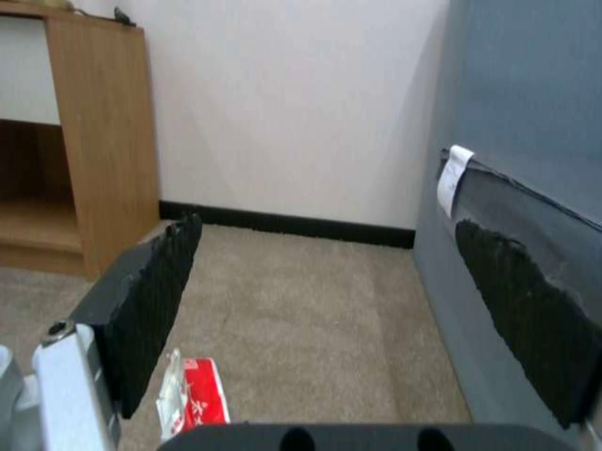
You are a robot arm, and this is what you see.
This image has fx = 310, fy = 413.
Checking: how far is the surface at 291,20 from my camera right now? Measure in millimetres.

about 836 mm

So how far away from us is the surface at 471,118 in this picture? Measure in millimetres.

about 683 mm

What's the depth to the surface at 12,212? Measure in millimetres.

about 820 mm

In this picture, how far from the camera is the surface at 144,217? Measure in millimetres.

about 929 mm

